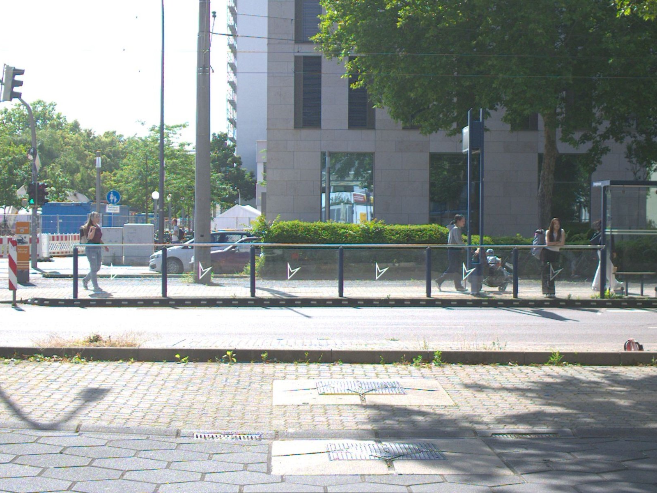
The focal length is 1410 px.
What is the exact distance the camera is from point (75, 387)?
12.7m

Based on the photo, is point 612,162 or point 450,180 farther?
point 450,180

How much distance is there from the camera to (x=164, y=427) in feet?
35.7

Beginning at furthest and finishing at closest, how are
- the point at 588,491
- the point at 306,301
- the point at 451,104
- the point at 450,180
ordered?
1. the point at 450,180
2. the point at 451,104
3. the point at 306,301
4. the point at 588,491

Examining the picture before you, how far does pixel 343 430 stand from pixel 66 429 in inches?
84.0

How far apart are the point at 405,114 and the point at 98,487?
151 feet

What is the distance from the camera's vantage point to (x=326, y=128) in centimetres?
6502

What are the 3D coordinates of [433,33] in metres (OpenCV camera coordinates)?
(3.87, -7.78, 51.81)

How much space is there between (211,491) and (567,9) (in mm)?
45208

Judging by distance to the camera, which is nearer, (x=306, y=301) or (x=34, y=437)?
(x=34, y=437)

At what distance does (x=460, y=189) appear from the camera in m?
62.8

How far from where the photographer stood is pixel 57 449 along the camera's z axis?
9670 millimetres

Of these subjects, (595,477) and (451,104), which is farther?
(451,104)

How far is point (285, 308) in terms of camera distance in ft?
91.2

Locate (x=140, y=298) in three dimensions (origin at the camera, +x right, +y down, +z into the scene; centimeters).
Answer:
(-376, 103, 2814)

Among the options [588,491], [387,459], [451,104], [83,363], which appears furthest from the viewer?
[451,104]

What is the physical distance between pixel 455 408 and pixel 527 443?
1435 mm

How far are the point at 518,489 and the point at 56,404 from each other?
186 inches

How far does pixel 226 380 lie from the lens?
13.5 m

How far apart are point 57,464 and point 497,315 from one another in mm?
18038

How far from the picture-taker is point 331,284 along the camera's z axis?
34.1 meters

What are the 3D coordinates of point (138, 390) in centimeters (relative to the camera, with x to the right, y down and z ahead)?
(-171, 129, 1266)

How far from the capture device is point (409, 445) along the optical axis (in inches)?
409
